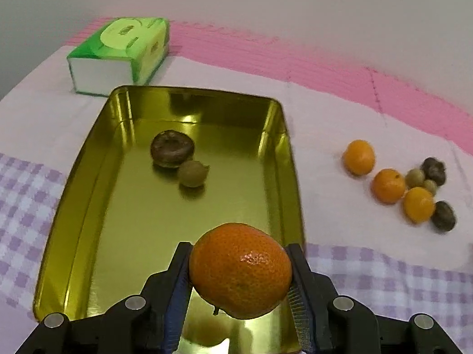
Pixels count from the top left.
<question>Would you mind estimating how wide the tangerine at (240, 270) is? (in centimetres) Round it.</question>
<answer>Looks like 4 cm.</answer>
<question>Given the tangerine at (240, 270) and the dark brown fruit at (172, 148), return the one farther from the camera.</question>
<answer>Farther: the dark brown fruit</answer>
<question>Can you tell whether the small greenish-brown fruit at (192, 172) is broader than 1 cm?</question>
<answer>yes</answer>
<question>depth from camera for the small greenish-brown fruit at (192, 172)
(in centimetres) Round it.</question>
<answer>The depth is 24 cm.</answer>
